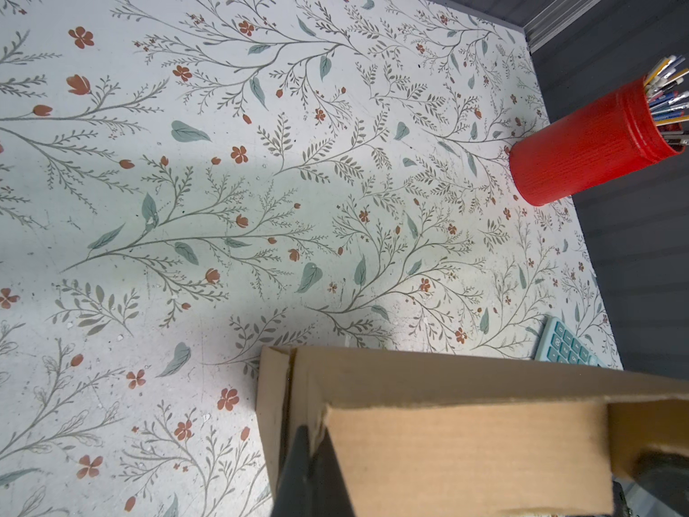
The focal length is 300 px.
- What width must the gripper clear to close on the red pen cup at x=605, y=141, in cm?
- Something like 9.7 centimeters.
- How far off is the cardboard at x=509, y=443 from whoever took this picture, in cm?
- Maybe 12.2 centimeters.
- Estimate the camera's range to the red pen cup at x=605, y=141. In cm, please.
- I'd estimate 37.7 centimeters.
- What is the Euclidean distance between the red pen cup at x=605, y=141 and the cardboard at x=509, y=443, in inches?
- 17.4 inches or so.
